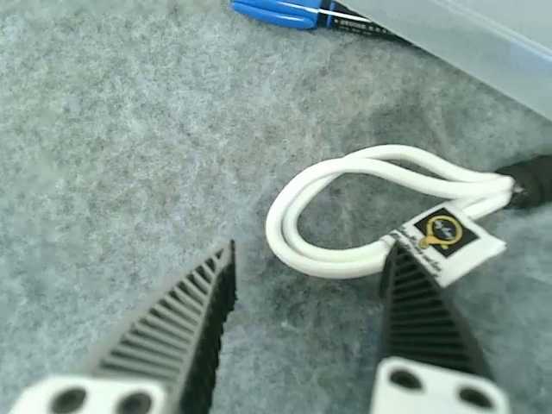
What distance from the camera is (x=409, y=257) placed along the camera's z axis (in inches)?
5.09

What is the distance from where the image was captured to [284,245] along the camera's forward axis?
150mm

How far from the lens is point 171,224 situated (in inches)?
6.83

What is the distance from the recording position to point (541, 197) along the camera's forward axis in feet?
0.49

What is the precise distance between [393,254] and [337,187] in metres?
0.05

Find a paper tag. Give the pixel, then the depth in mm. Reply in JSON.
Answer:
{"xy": [444, 242], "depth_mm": 140}

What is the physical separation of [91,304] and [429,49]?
187 millimetres

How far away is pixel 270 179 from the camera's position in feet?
0.57

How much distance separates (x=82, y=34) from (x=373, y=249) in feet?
0.61

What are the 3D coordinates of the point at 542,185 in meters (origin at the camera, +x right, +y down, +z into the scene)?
(0.102, -0.010, 0.149)

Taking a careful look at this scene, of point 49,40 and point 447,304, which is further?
point 49,40

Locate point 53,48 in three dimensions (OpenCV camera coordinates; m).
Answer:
(-0.117, -0.085, 0.205)

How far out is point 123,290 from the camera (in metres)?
0.17

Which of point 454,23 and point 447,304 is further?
point 454,23

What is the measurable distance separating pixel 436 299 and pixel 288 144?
95 millimetres

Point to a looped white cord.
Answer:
[331,265]

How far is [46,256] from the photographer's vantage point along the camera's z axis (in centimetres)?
17.6

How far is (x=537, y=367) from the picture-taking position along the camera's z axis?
0.15m

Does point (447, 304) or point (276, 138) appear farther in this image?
point (276, 138)
